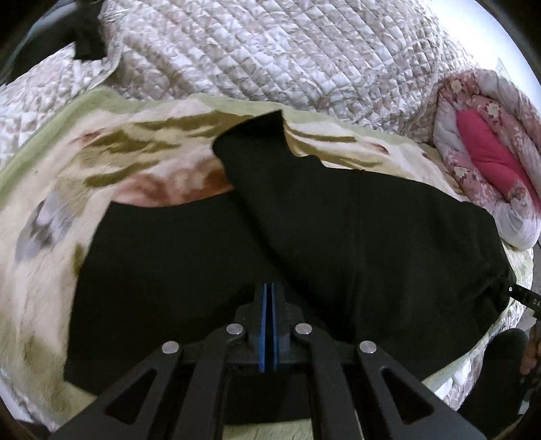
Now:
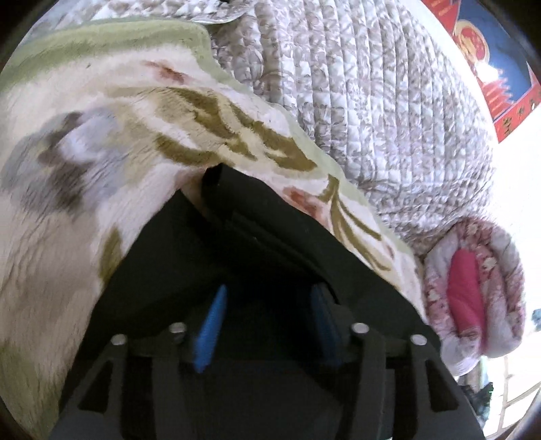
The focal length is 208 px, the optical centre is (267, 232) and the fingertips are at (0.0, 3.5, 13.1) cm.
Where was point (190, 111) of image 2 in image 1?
[104, 151]
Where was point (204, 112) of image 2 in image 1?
[116, 144]
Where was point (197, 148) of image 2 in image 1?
[120, 169]
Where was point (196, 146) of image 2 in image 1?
[119, 168]
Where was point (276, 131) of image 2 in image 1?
[191, 114]
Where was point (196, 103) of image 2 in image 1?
[106, 143]
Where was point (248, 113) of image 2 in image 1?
[155, 119]
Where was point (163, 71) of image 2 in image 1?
[85, 138]
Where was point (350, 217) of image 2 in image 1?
[310, 137]
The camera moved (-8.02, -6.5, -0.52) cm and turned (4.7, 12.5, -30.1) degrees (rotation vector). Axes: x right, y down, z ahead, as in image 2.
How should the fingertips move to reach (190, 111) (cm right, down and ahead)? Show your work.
In image 1: (104, 151)
Lens distortion: too large to triangulate
Estimated depth ~ 14.2 cm
Right of the camera ~ -6.4 cm
Down from the camera ~ -9.9 cm
From the fingertips = (right, down, depth) - fingertips = (-6.4, -9.9, 14.2) - (0.0, 3.5, 13.1) = (-6.4, -13.4, 1.1) cm
If I closed now, would that point be between the fingertips? no
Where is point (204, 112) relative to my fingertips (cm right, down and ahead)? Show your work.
In image 1: (116, 144)
Lens distortion: too large to triangulate
Estimated depth ~ 15.7 cm
Right of the camera ~ -5.6 cm
Down from the camera ~ -10.6 cm
From the fingertips = (right, down, depth) - fingertips = (-5.6, -10.6, 15.7) - (0.0, 3.5, 13.1) = (-5.6, -14.1, 2.6) cm
If I closed now, would that point be between the fingertips? no
